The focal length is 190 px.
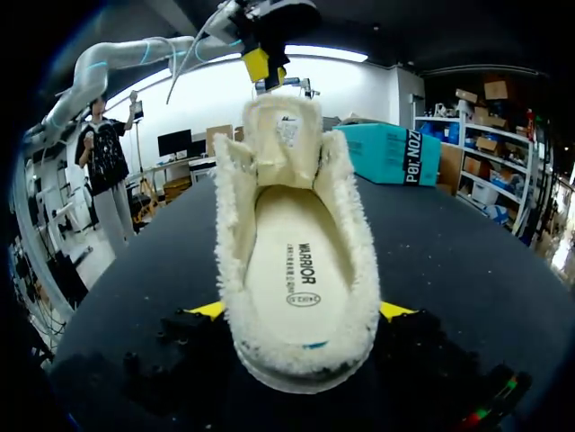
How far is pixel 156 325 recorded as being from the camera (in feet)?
0.305

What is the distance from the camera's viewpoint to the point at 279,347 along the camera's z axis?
54 mm

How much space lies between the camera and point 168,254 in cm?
17.2

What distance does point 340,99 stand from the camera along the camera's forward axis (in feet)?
9.236

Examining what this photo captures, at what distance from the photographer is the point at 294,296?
86mm

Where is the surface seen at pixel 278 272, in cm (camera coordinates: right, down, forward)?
(-1.2, 2.3, 10.1)

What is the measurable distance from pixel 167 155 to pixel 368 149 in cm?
303.6

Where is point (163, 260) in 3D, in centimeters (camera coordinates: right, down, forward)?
(-14.4, 3.2, 16.1)

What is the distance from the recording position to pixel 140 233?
0.712 feet

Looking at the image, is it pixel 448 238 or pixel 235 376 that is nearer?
pixel 235 376

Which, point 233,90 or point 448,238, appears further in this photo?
point 233,90

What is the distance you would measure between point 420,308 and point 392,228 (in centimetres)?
12.9

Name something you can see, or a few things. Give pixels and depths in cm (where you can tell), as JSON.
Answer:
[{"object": "tongue", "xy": [286, 126]}, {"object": "insole", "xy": [301, 261], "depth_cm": 10.8}]

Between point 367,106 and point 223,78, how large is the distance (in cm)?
273.3

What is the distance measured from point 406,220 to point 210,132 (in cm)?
181.2

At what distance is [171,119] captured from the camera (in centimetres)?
230.1

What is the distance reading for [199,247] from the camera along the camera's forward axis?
18.6 cm
